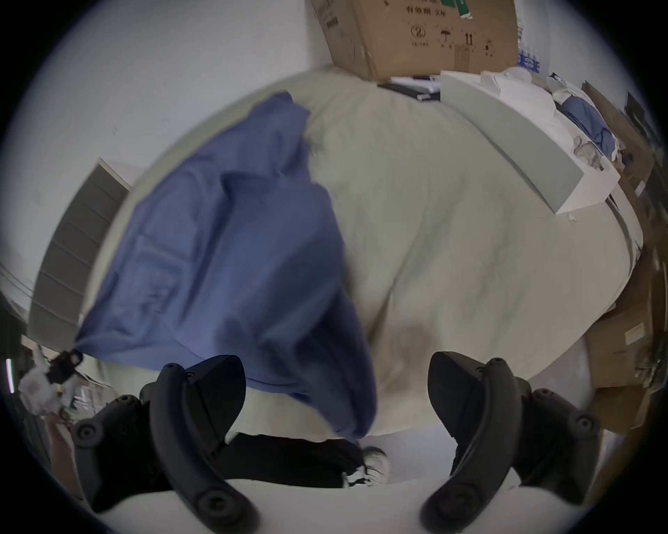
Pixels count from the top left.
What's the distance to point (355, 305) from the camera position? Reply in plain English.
Somewhere near 14.2 cm.
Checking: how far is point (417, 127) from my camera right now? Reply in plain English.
Roughly 21.2 cm.
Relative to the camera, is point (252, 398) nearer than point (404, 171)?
yes
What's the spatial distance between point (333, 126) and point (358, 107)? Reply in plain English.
About 8.0 cm, straight-line.
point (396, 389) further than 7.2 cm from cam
yes
